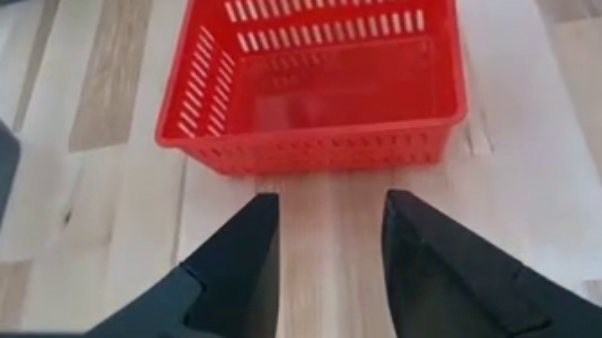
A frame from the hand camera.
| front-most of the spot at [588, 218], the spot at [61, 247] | The spot at [588, 218] |
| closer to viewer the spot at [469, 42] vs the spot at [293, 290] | The spot at [293, 290] |
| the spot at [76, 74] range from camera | 0.425 m |
